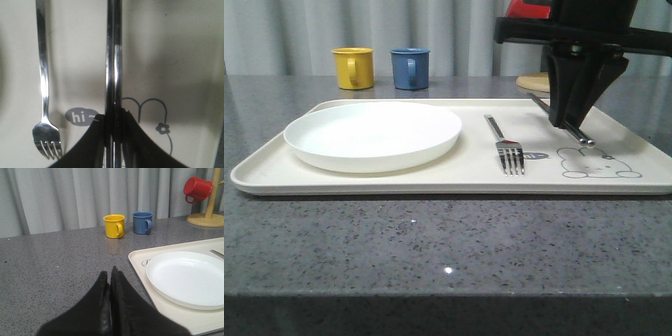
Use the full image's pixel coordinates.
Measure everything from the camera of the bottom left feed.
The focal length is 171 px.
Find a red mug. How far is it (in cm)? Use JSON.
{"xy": [196, 188], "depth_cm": 61.3}
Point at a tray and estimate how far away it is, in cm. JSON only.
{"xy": [138, 267], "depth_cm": 43.2}
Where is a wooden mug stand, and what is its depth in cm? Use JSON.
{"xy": [209, 213], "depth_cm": 69.3}
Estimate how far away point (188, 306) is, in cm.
30.0
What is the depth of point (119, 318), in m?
0.07
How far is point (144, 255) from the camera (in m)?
0.48
